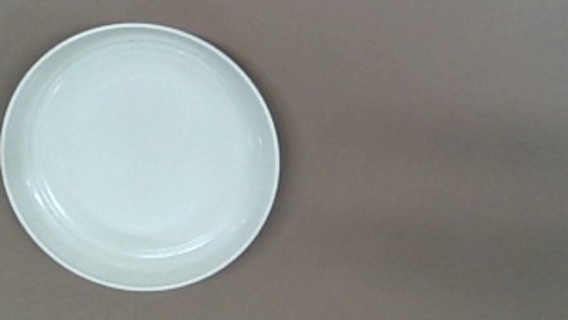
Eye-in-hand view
**Question:** Does the plate stretch wider than 0.4 meters?
A. Yes
B. No
**Answer:** B

**Question:** Estimate the camera's range to the plate.
A. 0.319 meters
B. 0.521 meters
C. 0.850 meters
**Answer:** B

